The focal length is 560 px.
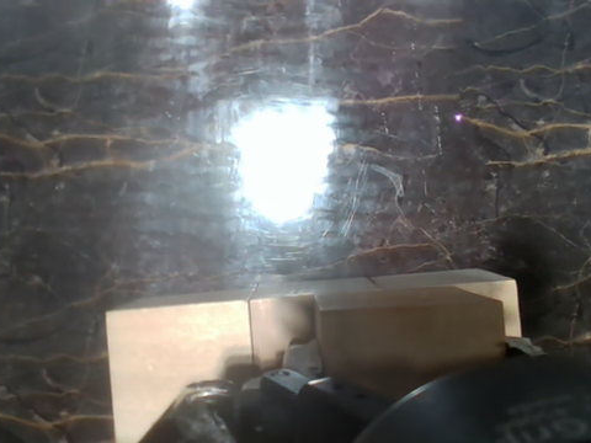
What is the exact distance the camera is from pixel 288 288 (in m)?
0.27

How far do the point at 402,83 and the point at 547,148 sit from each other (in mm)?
86

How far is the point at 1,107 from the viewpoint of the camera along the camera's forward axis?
297 millimetres

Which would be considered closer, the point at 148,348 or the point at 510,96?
the point at 148,348

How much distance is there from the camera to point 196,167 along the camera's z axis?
0.30 m

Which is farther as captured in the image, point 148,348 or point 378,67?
point 378,67

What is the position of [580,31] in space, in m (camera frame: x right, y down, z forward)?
(0.154, -0.103, 0.301)

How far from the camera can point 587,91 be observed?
0.30 metres

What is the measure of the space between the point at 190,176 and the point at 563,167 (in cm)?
20.1

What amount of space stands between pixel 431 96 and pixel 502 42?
4.8 cm

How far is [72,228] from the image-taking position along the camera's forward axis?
0.973 ft

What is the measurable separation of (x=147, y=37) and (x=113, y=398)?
182 mm

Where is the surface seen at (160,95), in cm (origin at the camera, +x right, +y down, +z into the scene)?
(-7.1, -6.7, 29.8)

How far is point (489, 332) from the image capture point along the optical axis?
6.64 inches

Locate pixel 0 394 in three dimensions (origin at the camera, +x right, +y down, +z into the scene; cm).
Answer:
(-15.4, 9.1, 29.5)

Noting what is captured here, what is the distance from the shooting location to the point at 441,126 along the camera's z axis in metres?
0.30

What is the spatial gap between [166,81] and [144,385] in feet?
0.51

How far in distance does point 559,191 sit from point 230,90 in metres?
0.18

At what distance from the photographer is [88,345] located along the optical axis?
29.6 centimetres

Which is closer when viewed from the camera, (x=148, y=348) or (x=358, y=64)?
(x=148, y=348)

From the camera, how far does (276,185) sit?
0.30 metres
